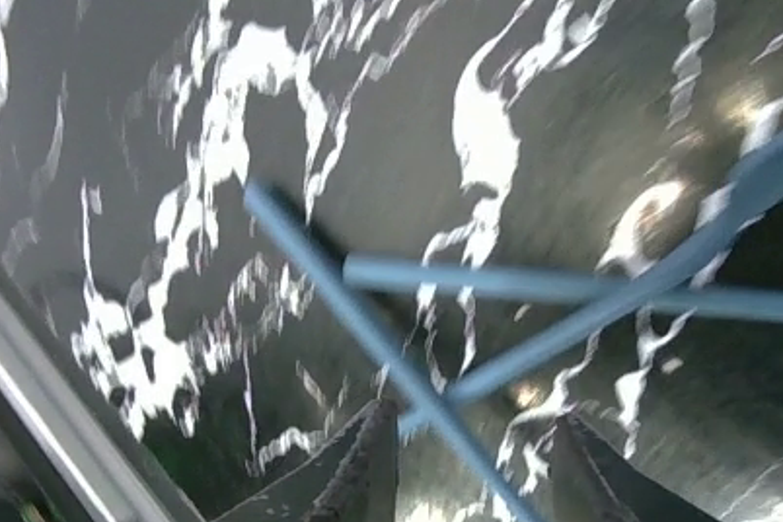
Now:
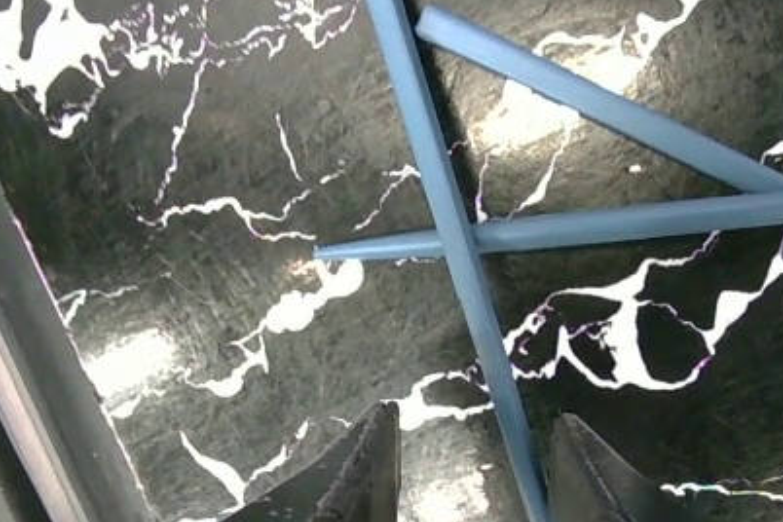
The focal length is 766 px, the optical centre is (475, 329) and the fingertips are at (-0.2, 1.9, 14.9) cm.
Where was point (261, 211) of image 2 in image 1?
[312, 430]
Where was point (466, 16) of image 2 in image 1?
[375, 251]
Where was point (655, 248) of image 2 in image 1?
[559, 363]
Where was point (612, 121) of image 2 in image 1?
[494, 286]
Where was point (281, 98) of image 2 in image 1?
[295, 357]
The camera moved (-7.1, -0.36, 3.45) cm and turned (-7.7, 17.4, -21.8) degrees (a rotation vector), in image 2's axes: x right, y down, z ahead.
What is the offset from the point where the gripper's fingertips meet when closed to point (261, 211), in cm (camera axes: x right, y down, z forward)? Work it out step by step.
Match in image 1: (312, 430)
Lens distortion: small
With the camera's turn undone = (312, 430) rotated by (7.7, -17.4, 21.8) degrees = (40, 211)
Parallax in x = 40 - 261 = -221 px
Pixels from centre = 40 - 475 = -435 px
Depth = (focal length × move right - pixels from centre × move ahead) / parallax = (766 × (-7.1) - (-435) × 3.45) / (-221) = (-5438.6 - (-1500.75)) / (-221) = -3937.85 / (-221) = 17.8 cm
Right of the camera = (x - centre x) × depth / focal length = (261 - 475) × 17.8 / 766 = -5.0 cm
Down from the camera = (y - centre y) × depth / focal length = (211 - 329) × 17.8 / 766 = -2.7 cm
From the fingertips = (right, down, depth) - fingertips = (-5.0, -2.7, 17.8) - (-0.2, 1.9, 14.9) = (-4.8, -4.6, 2.9) cm
Between the fingers? no
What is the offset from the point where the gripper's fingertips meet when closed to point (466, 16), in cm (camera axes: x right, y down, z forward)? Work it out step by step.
Match in image 1: (375, 251)
Lens distortion: small
With the camera's turn undone = (375, 251) rotated by (7.7, -17.4, 21.8) degrees = (183, 52)
Parallax in x = 183 - 466 = -283 px
Pixels from centre = 183 - 475 = -292 px
Depth = (focal length × move right - pixels from centre × move ahead) / parallax = (766 × (-7.1) - (-292) × 3.45) / (-283) = (-5438.6 - (-1007.4)) / (-283) = -4431.2 / (-283) = 15.7 cm
Right of the camera = (x - centre x) × depth / focal length = (466 - 475) × 15.7 / 766 = -0.2 cm
Down from the camera = (y - centre y) × depth / focal length = (16 - 329) × 15.7 / 766 = -6.4 cm
From the fingertips = (right, down, depth) - fingertips = (-0.2, -6.4, 15.7) - (-0.2, 1.9, 14.9) = (0.0, -8.3, 0.8) cm
Between the fingers? no
